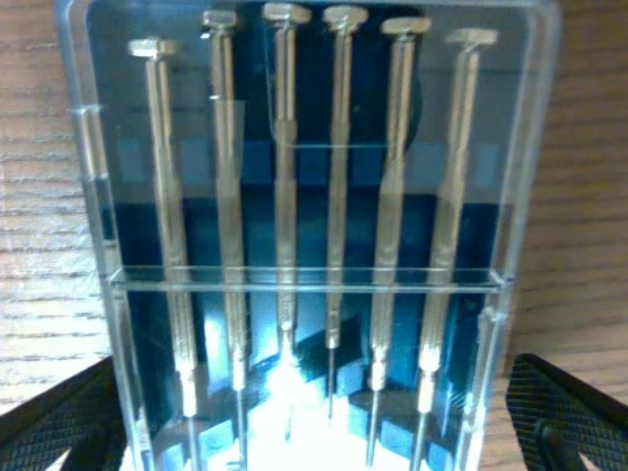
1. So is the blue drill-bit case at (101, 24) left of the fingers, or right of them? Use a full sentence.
The side of the gripper that the blue drill-bit case at (101, 24) is on is the left.
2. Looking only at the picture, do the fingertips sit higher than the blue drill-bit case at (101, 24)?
No.
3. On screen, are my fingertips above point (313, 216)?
No.
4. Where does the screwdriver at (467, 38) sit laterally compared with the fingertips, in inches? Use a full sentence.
Centering the tool tip on the screwdriver at (467, 38) calls for a sideways translation of 0.9 inches right.
